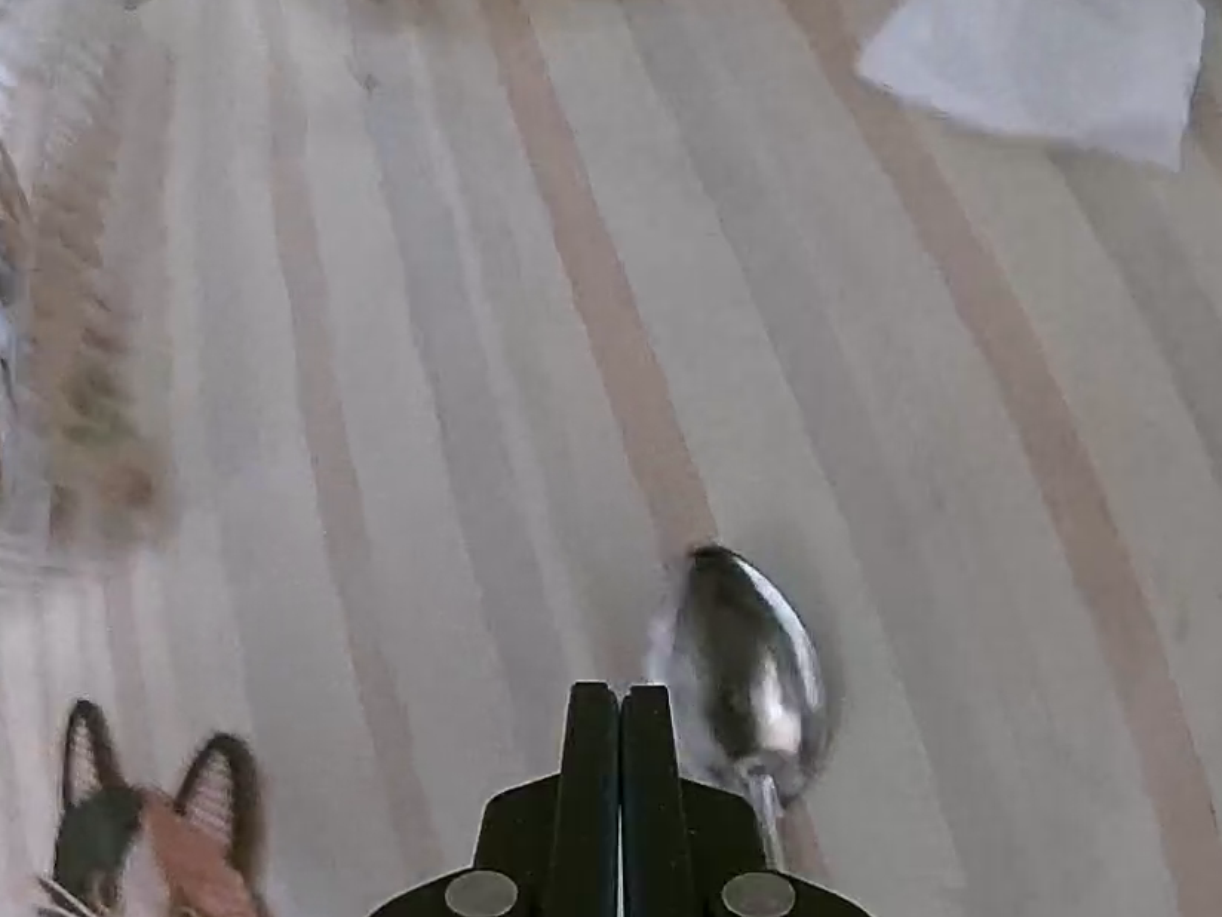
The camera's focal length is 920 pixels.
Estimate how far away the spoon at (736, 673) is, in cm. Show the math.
Physical size: about 5.6 cm
Opposite edges: (691, 551), (785, 804)
Apparent size = sqrt((785 - 691)^2 + (804 - 551)^2) = 270 px
Distance from the camera = focal length * physical size / apparent size = 920 * 5.6 / 270 = 19.1 cm
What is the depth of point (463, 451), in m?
0.222
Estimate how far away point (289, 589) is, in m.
0.230
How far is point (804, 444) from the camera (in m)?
0.195
